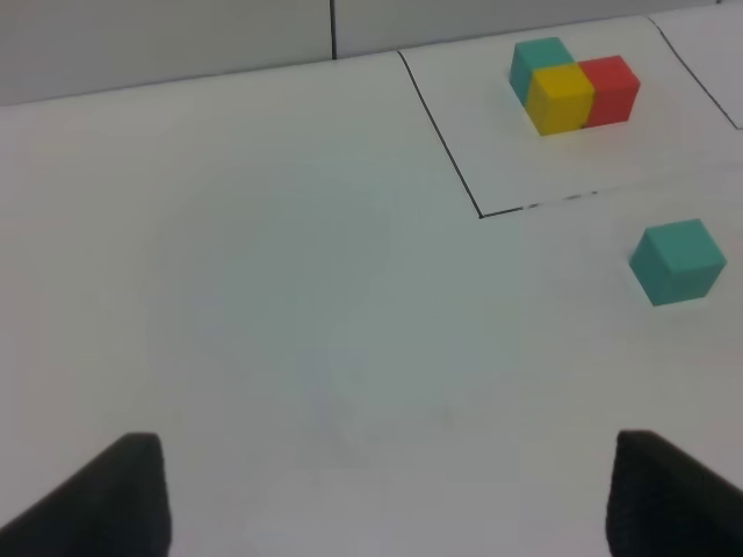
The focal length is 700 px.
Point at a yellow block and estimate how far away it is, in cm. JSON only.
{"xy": [561, 92], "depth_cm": 58.1}
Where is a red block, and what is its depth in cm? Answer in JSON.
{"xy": [610, 74], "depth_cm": 59.3}
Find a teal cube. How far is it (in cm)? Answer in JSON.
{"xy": [677, 261], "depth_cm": 46.4}
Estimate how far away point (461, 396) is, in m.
0.442
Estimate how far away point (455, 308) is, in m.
0.486
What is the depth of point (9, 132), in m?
0.602
